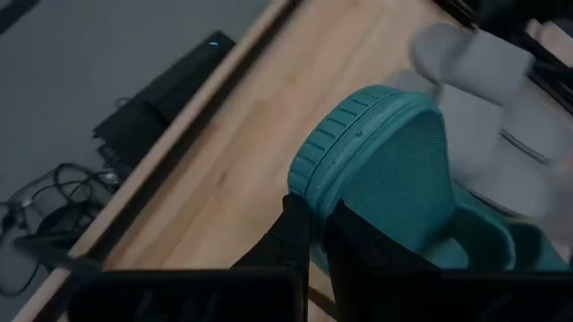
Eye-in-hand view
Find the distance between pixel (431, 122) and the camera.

About 12.5 cm.

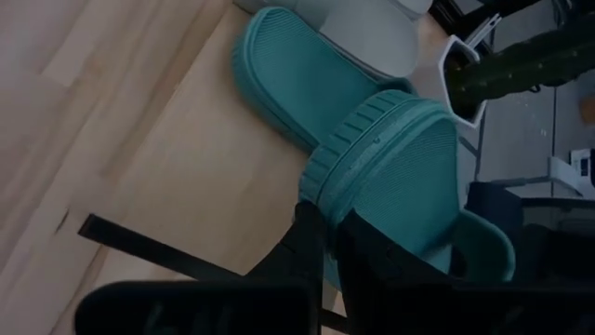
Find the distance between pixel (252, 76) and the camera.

About 20.3 cm.

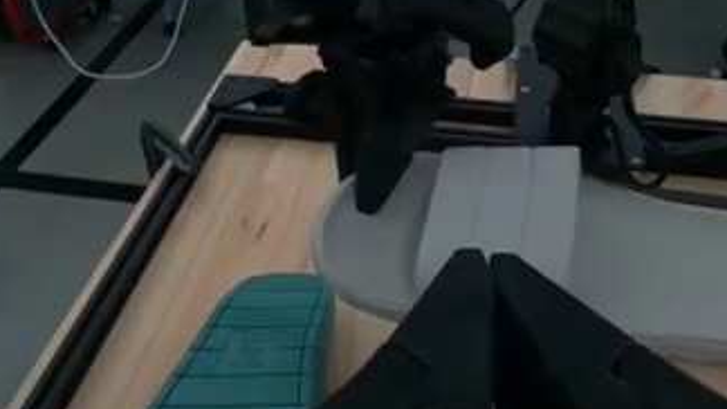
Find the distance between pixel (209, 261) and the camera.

About 63.4 cm.

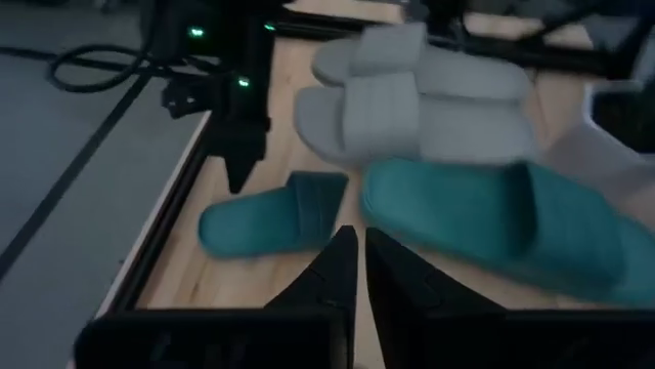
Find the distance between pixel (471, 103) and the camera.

About 37.2 cm.

